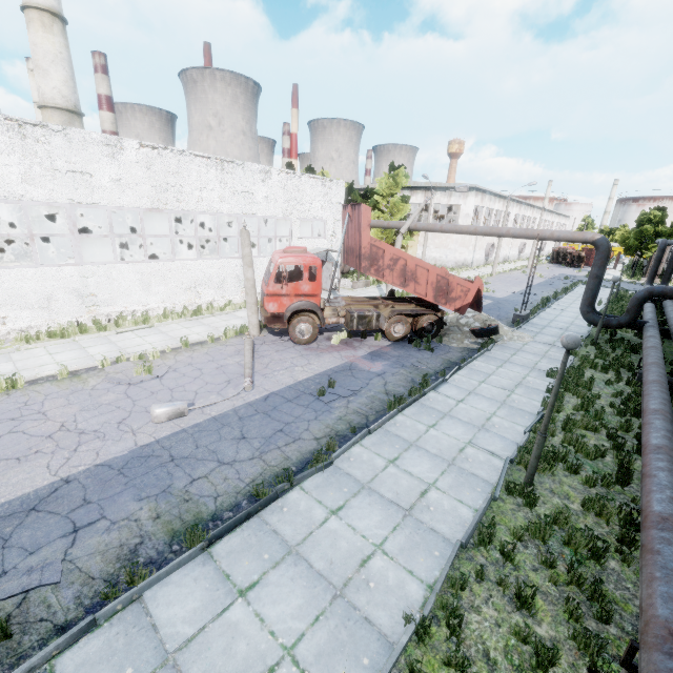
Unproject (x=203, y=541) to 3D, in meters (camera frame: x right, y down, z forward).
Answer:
(-2.16, 3.33, 5.48)

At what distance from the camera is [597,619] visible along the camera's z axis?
15.8 feet

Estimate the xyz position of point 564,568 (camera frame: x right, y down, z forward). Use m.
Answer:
(3.75, 3.82, 5.54)

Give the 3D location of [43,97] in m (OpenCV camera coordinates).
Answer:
(-22.52, -18.40, 25.88)

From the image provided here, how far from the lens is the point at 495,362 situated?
14023 mm

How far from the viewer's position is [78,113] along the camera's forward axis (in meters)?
27.3

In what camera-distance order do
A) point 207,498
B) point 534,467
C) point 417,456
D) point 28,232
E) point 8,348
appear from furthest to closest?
point 28,232
point 8,348
point 417,456
point 534,467
point 207,498

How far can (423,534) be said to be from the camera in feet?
19.6

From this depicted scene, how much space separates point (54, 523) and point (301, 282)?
32.9 feet

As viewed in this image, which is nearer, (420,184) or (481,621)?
(481,621)

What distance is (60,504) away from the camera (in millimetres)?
6141

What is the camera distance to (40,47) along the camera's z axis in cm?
2491

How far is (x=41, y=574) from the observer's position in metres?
4.90

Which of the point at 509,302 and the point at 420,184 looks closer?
the point at 509,302

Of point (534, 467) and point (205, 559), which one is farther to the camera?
point (534, 467)

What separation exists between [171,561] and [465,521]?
5.11 meters

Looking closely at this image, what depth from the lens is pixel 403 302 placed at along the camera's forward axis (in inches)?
646

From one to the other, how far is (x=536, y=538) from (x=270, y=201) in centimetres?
2045

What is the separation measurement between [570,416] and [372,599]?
27.9 ft

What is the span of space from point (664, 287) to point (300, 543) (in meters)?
19.6

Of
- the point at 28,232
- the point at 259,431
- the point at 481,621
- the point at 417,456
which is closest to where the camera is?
the point at 481,621

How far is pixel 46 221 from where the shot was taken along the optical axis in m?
26.8

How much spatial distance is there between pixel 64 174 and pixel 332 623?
17258 mm
